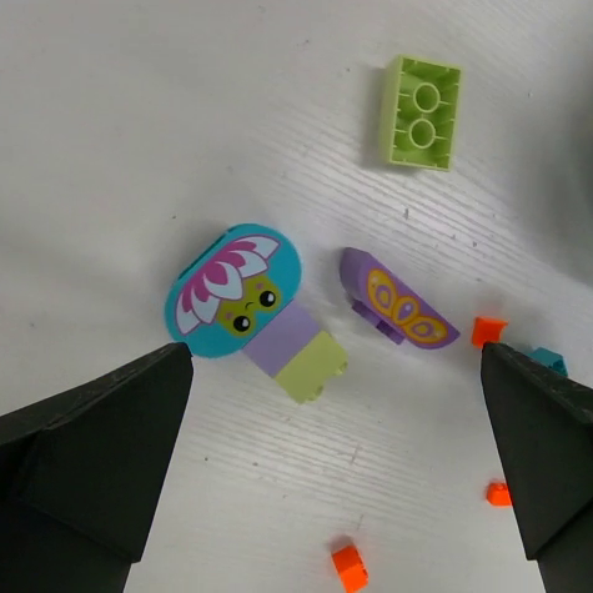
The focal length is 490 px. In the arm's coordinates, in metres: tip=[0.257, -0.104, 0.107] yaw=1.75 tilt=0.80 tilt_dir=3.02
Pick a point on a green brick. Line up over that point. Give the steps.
Green brick: pixel (421, 88)
Going straight down, the gripper lands at: (292, 317)
Offset right in the image ≈ 0.063 m
Offset up in the image ≈ 0.102 m
Image right, in the arm's axes = (cos(yaw), sin(yaw)) = (cos(1.75), sin(1.75)) = (-0.178, 0.984)
Image up, in the arm's axes = (-sin(yaw), cos(yaw)) = (-0.984, -0.178)
Move = offset right · image right + offset up · image up = 0.063 · (-0.178, 0.984) + 0.102 · (-0.984, -0.178) = (-0.112, 0.044) m
New position = tip + move = (0.257, -0.104) + (-0.112, 0.044) = (0.145, -0.060) m
Distance to move = √((-0.112)² + 0.044²) = 0.120 m
Already lined up (within 0.02 m)? 0.120 ≥ 0.02, so no
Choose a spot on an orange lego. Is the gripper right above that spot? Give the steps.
Orange lego: pixel (346, 561)
Going straight down, the gripper lands at: (292, 317)
Offset right in the image ≈ 0.032 m
Offset up in the image ≈ -0.144 m
Image right, in the arm's axes = (cos(yaw), sin(yaw)) = (cos(1.75), sin(1.75)) = (-0.178, 0.984)
Image up, in the arm's axes = (-sin(yaw), cos(yaw)) = (-0.984, -0.178)
Move = offset right · image right + offset up · image up = 0.032 · (-0.178, 0.984) + (-0.144) · (-0.984, -0.178) = (0.136, 0.057) m
New position = tip + move = (0.257, -0.104) + (0.136, 0.057) = (0.393, -0.047) m
Distance to move = √(0.136² + 0.057²) = 0.147 m
Lined up (within 0.02 m)? 0.147 ≥ 0.02, so no
